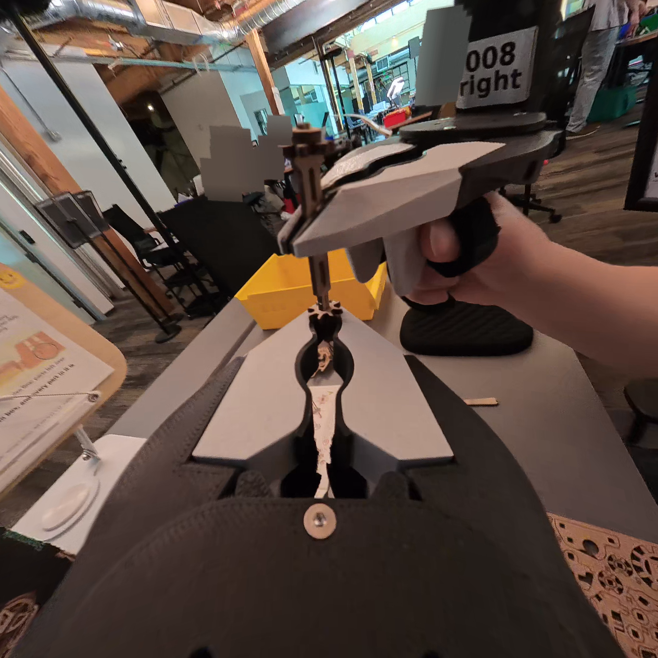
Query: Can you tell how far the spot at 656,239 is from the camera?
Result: Maybe 1.52 metres.
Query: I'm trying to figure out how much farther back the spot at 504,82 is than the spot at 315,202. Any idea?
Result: 0.06 metres.
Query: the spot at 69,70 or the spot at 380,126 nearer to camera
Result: the spot at 380,126
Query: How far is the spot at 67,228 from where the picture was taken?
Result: Roughly 1.95 metres.
